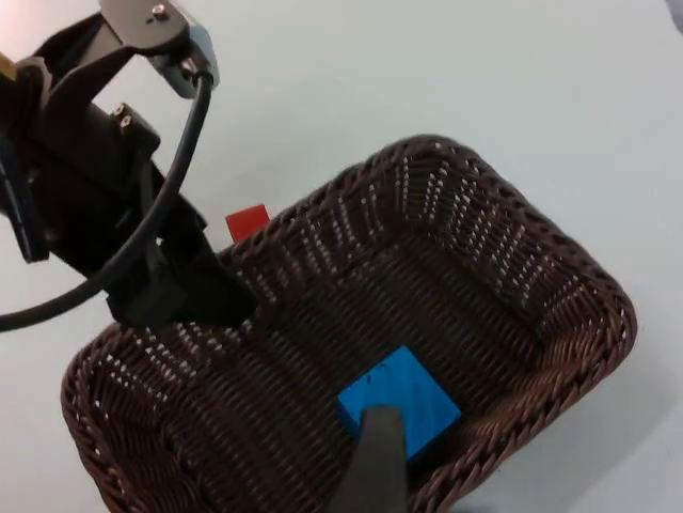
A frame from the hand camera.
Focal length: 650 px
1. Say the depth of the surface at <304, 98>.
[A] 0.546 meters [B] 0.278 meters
A
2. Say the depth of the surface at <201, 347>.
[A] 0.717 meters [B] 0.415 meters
B
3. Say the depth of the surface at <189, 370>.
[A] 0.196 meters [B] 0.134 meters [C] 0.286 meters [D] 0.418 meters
D
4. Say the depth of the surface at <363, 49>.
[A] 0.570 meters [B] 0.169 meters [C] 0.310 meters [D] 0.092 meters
A
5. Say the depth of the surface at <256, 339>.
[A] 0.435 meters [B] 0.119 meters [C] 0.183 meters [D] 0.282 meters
A
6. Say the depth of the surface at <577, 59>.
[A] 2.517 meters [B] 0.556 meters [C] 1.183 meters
B
